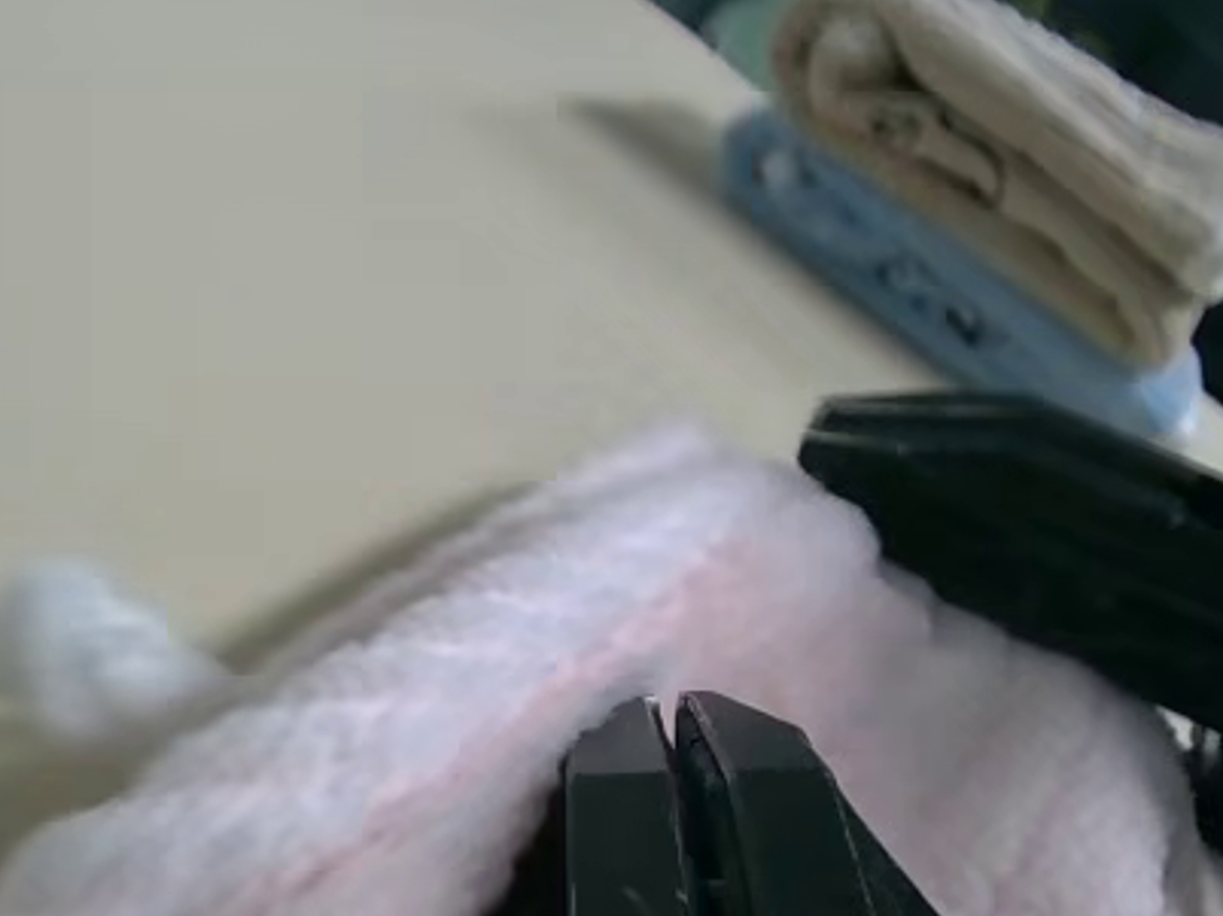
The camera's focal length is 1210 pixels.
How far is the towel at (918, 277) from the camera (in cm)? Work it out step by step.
Physical size ≈ 16.7 cm
Endpoints: (722, 166), (1188, 430)
Apparent size = √((1188 − 722)² + (430 − 166)²) = 536 px
Depth = focal length × physical size ÷ apparent size = 1210 × 16.7 ÷ 536 = 37.7 cm
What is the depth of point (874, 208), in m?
0.370
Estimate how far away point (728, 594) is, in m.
0.117
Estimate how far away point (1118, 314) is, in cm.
34.4
